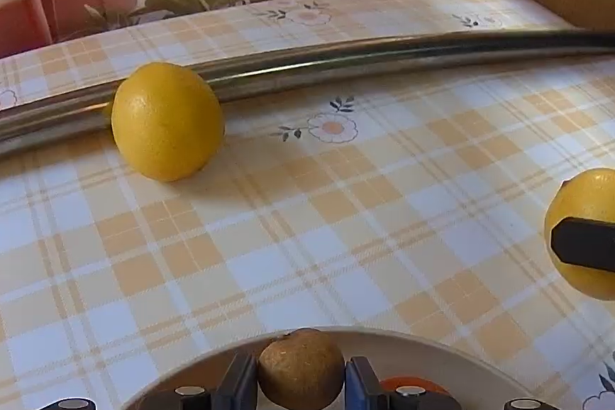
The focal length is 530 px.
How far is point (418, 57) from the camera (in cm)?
36.1
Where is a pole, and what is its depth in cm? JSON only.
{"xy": [23, 128], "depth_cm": 26.1}
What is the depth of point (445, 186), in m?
0.29
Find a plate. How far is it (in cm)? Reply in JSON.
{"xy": [449, 365], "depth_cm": 18.9}
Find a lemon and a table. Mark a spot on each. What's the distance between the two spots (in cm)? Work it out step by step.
Lemon: at (167, 122), depth ~ 24.1 cm
Table: at (378, 202), depth ~ 28.1 cm
Difference in the image plane ~ 11.0 cm
Depth difference = 28.1 - 24.1 = 4.0 cm
Distance = sqrt(difference in the image plane**2 + depth difference**2) = sqrt(11.0**2 + 4.0**2) = 11.7 cm
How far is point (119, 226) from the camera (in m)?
0.25
